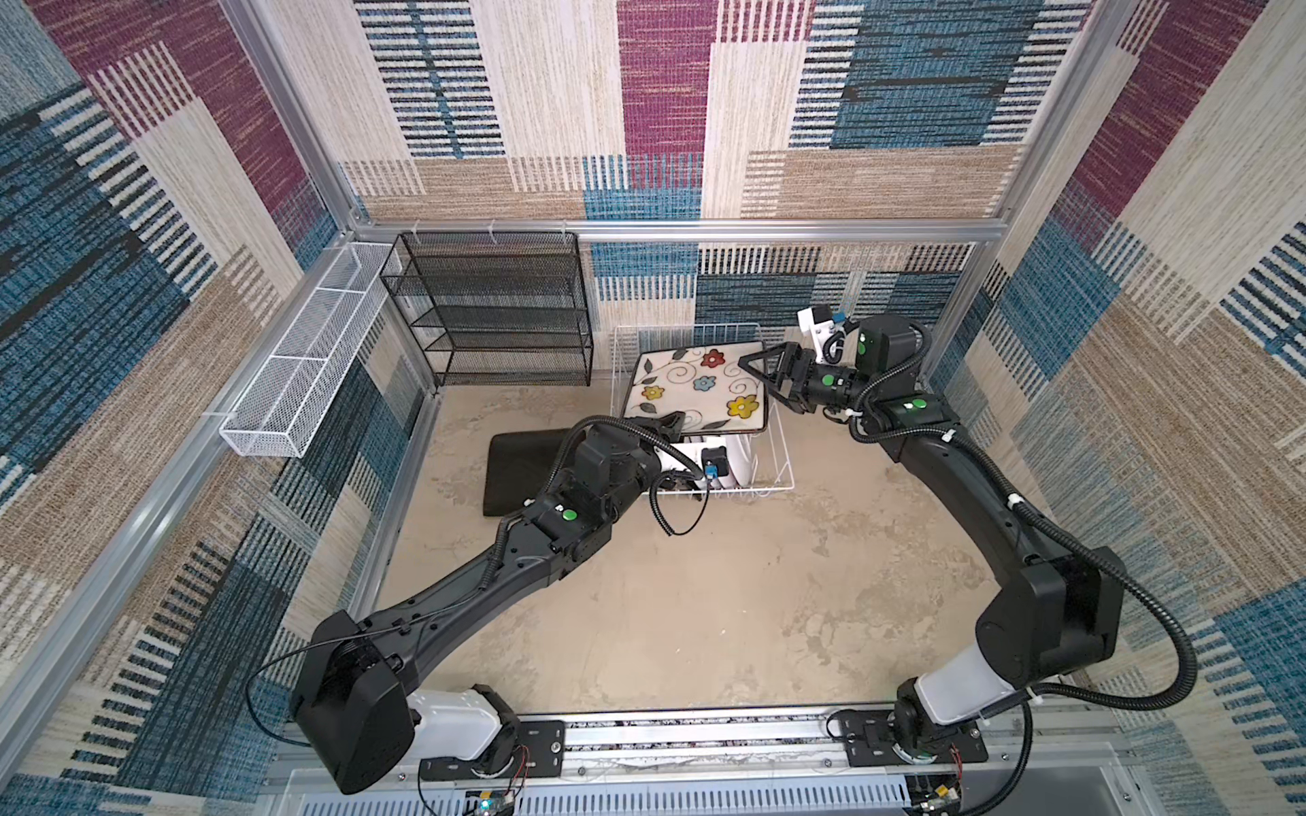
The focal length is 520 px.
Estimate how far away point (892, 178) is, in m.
0.91
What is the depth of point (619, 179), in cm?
90.1
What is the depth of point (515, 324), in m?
1.16
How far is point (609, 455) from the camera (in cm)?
54.2
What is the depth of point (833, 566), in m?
0.93
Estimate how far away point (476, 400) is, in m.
1.22
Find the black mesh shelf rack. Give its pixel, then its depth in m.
(483, 308), 1.125 m
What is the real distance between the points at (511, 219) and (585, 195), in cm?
14.6
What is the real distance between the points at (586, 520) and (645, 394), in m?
0.28
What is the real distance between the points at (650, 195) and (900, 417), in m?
0.60
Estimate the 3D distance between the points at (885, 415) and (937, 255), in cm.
61.9
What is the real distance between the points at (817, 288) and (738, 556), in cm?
59.2
